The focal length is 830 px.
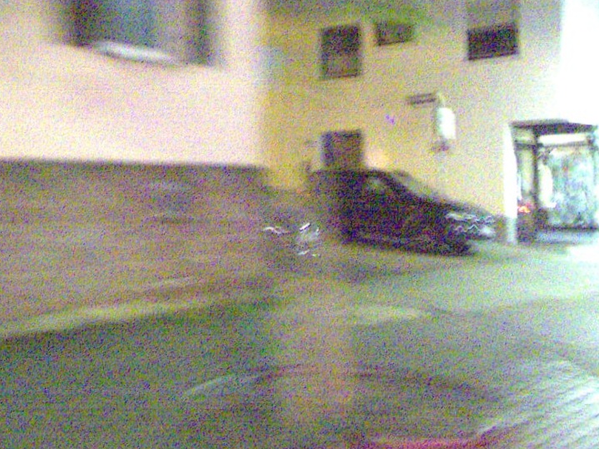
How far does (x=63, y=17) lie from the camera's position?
7737mm

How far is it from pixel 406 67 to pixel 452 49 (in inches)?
47.8

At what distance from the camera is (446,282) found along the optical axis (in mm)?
12549

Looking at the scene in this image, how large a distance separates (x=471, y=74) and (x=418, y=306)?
12.6 m

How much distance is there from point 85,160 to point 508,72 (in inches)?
559

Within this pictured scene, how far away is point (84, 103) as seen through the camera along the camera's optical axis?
7988 millimetres

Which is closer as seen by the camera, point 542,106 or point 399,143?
point 542,106

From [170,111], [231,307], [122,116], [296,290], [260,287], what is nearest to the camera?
[122,116]

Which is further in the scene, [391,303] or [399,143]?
[399,143]

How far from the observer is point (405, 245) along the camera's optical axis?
1779 cm

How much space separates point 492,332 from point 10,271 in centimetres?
481

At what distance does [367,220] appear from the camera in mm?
17880

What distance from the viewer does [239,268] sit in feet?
32.8

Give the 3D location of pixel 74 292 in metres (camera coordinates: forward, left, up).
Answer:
(7.85, 2.17, -0.65)

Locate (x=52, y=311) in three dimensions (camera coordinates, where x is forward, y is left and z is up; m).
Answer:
(7.63, 2.33, -0.81)

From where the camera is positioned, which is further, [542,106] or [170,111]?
[542,106]

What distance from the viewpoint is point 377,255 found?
1548 cm

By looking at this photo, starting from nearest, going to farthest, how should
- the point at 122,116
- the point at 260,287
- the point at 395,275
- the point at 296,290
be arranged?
the point at 122,116, the point at 260,287, the point at 296,290, the point at 395,275

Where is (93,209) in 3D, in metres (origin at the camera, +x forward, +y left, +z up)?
(8.00, 2.03, 0.14)

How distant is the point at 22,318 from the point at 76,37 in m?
2.69

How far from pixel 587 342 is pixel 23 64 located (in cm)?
589

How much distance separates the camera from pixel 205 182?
30.7ft

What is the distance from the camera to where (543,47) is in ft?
64.9
